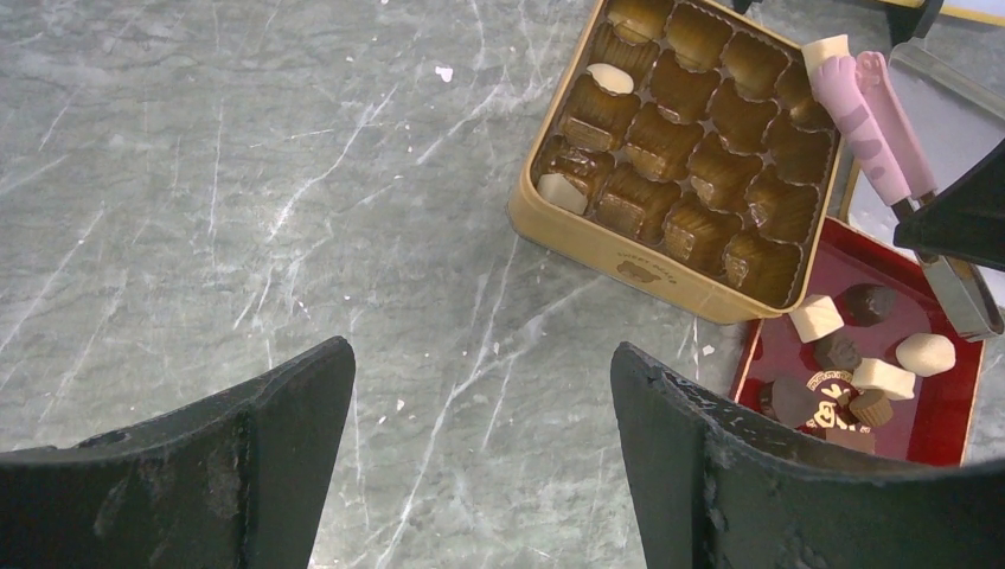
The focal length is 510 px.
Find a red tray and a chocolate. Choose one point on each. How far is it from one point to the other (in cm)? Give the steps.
Red tray: pixel (922, 438), depth ≈ 35.9 cm
Chocolate: pixel (836, 352), depth ≈ 34.2 cm
Gap across the image ≈ 9.7 cm
Depth gap = 35.9 − 34.2 = 1.7 cm
Straight-line distance = √(gap across the image² + depth gap²) = √(9.7² + 1.7²) = 9.8 cm
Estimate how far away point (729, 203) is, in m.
0.33
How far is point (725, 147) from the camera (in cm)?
32.4
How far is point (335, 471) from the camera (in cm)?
29.0
